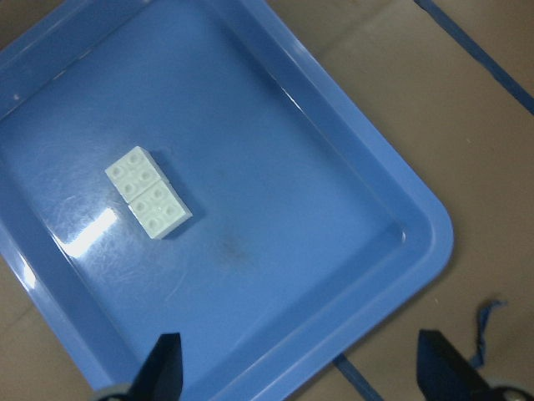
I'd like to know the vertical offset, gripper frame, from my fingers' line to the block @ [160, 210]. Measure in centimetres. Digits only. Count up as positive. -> +3.9
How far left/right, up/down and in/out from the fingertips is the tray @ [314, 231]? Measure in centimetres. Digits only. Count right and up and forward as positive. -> [+2.2, +2.2, +13.7]
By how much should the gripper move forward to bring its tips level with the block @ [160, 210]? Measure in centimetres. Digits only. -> 13.1
